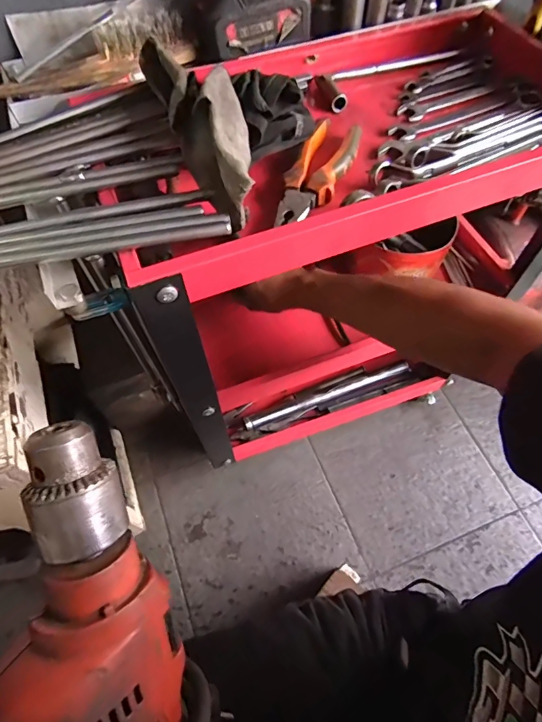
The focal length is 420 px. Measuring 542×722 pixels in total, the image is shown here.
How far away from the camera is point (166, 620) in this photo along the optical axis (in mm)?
219

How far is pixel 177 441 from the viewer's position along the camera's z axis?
801 mm

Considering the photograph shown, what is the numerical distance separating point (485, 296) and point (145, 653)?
365mm

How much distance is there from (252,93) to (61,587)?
0.40 meters

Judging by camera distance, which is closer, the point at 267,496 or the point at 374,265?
the point at 374,265

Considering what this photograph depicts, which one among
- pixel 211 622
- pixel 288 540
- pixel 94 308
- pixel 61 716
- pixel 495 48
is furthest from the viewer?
pixel 288 540

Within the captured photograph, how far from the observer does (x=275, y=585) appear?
0.69 metres

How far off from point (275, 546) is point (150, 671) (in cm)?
55.5

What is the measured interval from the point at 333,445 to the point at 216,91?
627 mm

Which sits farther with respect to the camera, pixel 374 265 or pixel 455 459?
pixel 455 459

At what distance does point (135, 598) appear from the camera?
7.81 inches

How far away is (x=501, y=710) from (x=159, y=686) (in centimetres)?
19.6

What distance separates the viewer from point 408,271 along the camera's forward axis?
0.57 meters

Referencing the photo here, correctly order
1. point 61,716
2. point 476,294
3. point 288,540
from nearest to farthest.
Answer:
point 61,716 < point 476,294 < point 288,540

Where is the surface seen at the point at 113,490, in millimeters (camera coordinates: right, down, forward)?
(-76, 62, 203)

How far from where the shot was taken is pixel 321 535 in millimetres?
730

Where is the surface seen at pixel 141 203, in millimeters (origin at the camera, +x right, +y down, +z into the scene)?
(-100, -122, 326)

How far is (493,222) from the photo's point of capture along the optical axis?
0.67 metres

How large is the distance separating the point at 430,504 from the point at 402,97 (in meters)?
0.63

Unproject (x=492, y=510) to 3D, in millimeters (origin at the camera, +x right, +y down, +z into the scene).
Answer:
(390, 264, 742)

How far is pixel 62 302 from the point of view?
1.008ft

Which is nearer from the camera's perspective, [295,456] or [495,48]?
[495,48]

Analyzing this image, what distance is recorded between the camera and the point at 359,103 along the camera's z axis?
0.46 metres
